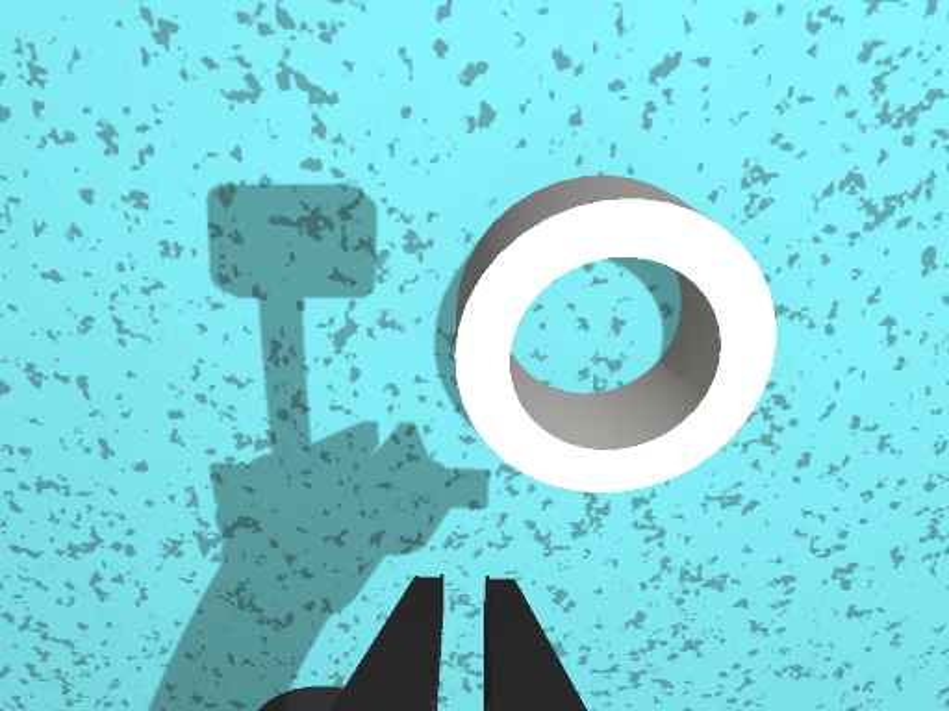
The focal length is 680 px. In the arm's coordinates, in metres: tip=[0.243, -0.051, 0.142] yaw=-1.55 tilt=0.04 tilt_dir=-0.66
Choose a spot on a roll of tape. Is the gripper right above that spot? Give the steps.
Roll of tape: pixel (642, 410)
Where the gripper would land: (463, 376)
Gap right in the image ≈ 0.074 m
Gap up in the image ≈ -0.025 m
Image right, in the arm's axes = (cos(yaw), sin(yaw)) = (cos(-1.55), sin(-1.55)) = (0.021, -1.000)
Image up, in the arm's axes = (-sin(yaw), cos(yaw)) = (1.000, 0.021)
Move = gap right × image right + gap up × image up = 0.074 × (0.021, -1.000) + (-0.025) × (1.000, 0.021) = (-0.023, -0.075) m
New position = tip + move = (0.243, -0.051) + (-0.023, -0.075) = (0.220, -0.126) m
Length of the move = √((-0.023)² + (-0.075)²) = 0.078 m
Lined up (within 0.02 m)? 0.078 ≥ 0.02, so no
